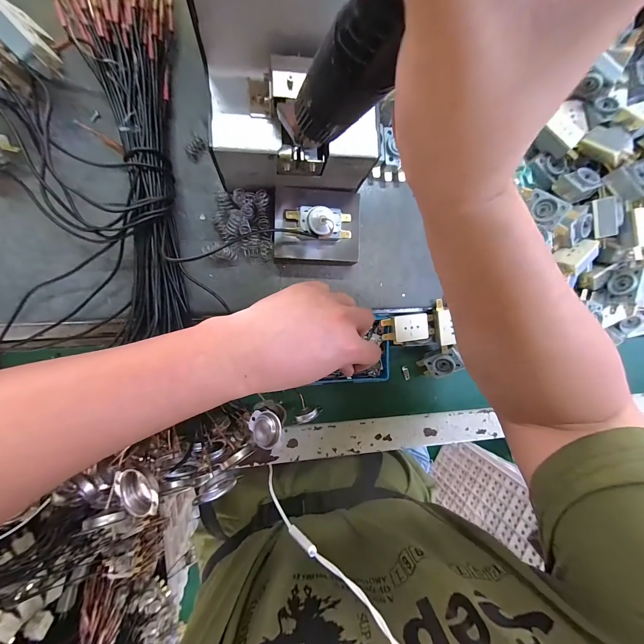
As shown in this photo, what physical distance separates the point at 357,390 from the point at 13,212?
37.1cm

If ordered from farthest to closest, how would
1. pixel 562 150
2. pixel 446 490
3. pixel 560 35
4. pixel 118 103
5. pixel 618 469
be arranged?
pixel 446 490
pixel 562 150
pixel 118 103
pixel 618 469
pixel 560 35

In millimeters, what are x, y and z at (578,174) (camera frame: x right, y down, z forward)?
(264, -152, 308)

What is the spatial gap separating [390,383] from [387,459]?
108 mm

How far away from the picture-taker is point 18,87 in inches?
9.48

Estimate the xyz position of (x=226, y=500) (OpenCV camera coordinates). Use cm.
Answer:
(-11.6, 21.7, 36.5)

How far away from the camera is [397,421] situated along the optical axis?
0.360 metres

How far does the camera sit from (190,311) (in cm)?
28.4

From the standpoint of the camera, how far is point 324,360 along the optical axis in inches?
8.61

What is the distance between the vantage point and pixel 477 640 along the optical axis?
0.594 ft

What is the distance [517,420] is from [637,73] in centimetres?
39.7

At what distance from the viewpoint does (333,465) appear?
0.355 metres

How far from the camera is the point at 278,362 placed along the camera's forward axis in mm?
201

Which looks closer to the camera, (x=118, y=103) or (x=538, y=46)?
(x=538, y=46)

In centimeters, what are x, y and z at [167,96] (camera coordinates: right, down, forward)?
(-13.9, -20.2, 26.5)

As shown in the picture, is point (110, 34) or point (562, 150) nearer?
point (110, 34)

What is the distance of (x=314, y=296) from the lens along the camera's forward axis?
232 mm

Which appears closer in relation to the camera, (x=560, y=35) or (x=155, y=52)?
(x=560, y=35)

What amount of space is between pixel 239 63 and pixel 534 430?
0.347 m

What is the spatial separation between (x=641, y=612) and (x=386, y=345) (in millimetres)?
230

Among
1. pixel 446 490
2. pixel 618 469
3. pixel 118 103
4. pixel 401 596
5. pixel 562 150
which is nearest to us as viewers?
pixel 618 469

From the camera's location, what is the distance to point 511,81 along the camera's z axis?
83mm
